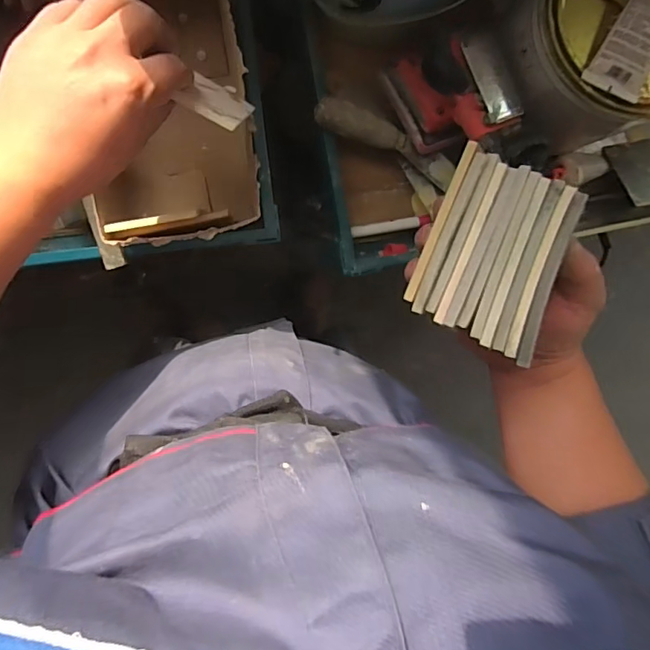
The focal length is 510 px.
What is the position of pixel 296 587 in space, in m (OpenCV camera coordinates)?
(-0.013, 0.099, 0.218)

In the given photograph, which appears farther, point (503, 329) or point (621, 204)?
point (621, 204)

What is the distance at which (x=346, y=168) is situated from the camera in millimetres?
519

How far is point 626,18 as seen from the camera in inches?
15.06

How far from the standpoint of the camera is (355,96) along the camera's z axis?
19.47 inches

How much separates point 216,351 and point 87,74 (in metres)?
0.209

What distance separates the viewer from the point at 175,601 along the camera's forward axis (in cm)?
22.6

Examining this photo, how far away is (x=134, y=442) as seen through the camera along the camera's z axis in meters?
0.302

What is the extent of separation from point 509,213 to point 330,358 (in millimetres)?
170

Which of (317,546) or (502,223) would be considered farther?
(502,223)

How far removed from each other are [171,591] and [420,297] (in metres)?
0.192

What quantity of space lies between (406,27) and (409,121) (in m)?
0.094

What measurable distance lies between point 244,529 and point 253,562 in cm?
1.2

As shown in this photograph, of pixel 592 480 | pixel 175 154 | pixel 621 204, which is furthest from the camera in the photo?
pixel 621 204

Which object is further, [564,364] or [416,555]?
[564,364]

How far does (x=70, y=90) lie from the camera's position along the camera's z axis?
0.763ft

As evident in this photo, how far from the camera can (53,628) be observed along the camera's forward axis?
17.9 cm

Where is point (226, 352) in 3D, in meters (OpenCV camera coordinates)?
(-0.073, 0.017, 0.374)

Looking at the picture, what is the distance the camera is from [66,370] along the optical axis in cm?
98.7

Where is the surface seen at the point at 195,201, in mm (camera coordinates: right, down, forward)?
(-131, -125, 486)

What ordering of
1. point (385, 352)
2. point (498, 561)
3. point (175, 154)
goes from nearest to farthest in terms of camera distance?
point (498, 561) < point (175, 154) < point (385, 352)

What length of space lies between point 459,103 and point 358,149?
115mm

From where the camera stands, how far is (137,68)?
24.4 centimetres
